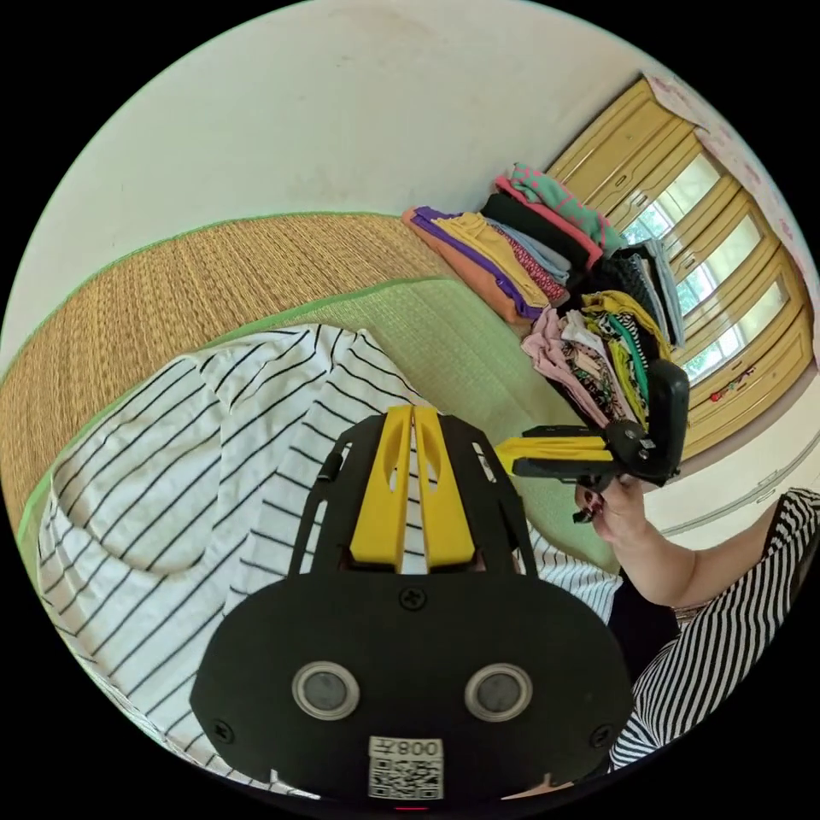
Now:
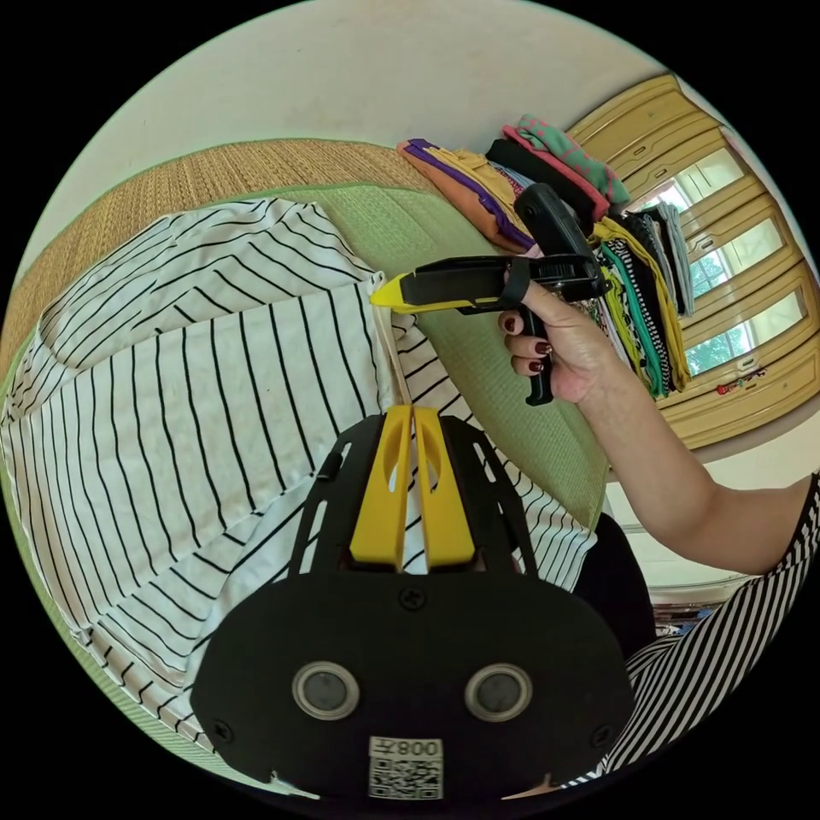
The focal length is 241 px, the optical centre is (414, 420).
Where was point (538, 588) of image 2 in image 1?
on the gripper
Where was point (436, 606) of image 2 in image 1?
on the gripper
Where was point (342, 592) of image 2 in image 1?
on the gripper
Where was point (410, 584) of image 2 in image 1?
on the gripper
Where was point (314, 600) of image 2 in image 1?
on the gripper
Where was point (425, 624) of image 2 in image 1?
on the gripper
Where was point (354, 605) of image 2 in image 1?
on the gripper
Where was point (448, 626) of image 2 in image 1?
on the gripper
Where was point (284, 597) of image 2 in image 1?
on the gripper
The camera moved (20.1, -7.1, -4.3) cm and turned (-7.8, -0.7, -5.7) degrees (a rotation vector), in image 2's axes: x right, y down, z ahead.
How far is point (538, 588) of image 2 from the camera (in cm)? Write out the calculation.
Same point in image 1: it moves with the camera, so can't triangulate
Depth ~ 4.7 cm
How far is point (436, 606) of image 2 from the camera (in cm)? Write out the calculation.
Same point in image 1: it moves with the camera, so can't triangulate
Depth ~ 4.6 cm
